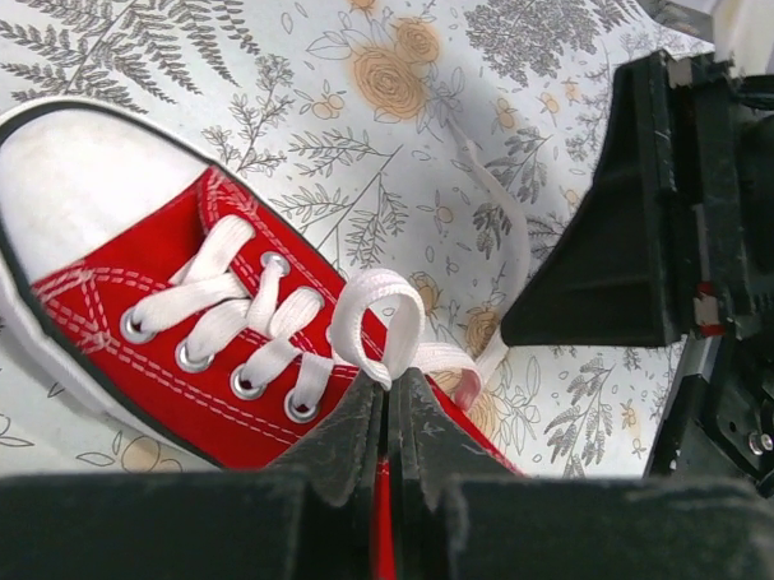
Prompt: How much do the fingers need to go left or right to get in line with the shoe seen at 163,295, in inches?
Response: Left: 2.4 in.

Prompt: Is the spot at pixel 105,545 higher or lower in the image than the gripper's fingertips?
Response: Lower.

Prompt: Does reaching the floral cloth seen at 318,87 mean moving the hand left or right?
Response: Left.

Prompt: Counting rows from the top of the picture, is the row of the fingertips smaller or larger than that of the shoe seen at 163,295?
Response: Larger.

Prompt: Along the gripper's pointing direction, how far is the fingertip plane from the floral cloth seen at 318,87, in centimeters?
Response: Around 16.9 cm.

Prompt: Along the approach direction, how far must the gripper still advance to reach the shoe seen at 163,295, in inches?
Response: Around 0.6 in.

